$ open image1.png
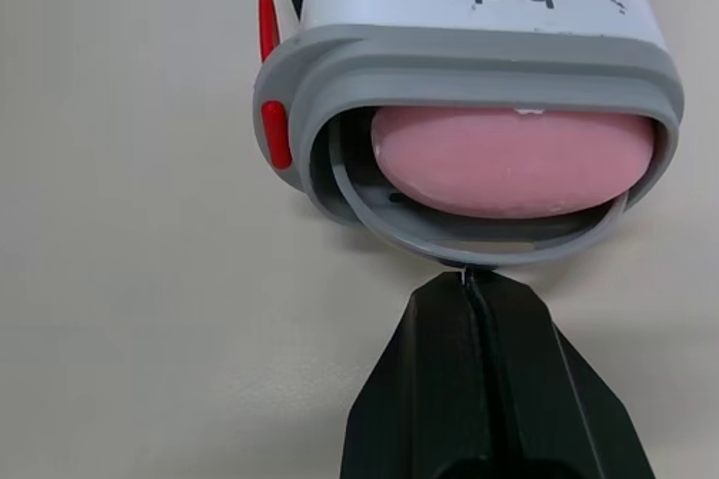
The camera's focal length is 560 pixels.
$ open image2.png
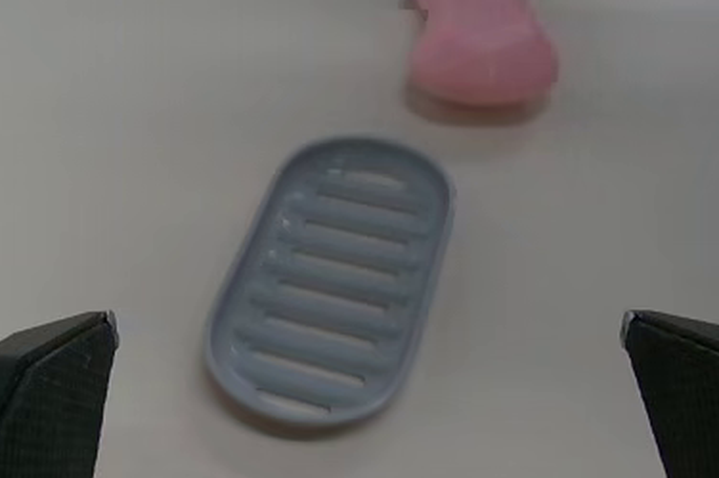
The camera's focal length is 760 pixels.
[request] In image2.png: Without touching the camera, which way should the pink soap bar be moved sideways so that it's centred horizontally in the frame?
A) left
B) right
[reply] A
